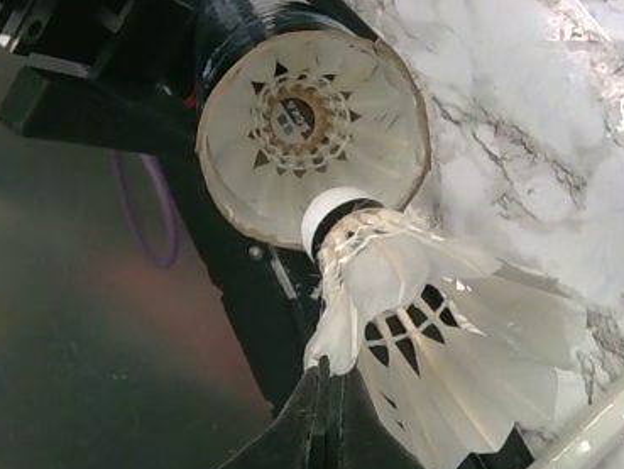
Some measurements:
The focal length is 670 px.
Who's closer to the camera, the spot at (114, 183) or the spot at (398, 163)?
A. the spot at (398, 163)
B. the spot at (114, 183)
A
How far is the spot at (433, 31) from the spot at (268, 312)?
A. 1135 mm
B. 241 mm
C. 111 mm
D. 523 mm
B
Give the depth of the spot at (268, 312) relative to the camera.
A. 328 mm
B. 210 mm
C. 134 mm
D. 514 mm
D
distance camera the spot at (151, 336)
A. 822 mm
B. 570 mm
B
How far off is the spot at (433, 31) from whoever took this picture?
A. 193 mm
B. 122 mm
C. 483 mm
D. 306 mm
C
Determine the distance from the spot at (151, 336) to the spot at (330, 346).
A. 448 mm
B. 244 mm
A
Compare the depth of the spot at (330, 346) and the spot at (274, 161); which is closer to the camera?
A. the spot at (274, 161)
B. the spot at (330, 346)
B
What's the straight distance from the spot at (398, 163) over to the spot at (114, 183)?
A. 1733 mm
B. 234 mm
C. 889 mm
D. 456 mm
D
